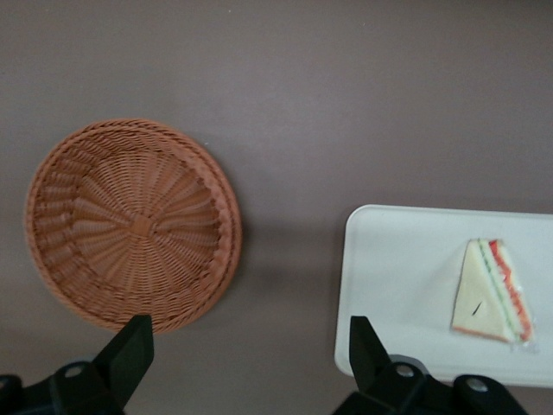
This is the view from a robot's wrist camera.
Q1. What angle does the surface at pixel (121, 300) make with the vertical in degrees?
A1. 38

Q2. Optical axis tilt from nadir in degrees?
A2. 7

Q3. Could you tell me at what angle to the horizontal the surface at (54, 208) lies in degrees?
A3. 60

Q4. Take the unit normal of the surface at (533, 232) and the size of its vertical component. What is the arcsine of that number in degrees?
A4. 90

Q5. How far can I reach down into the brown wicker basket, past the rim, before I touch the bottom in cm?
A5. 4.5

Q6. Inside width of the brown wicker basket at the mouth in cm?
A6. 27.2

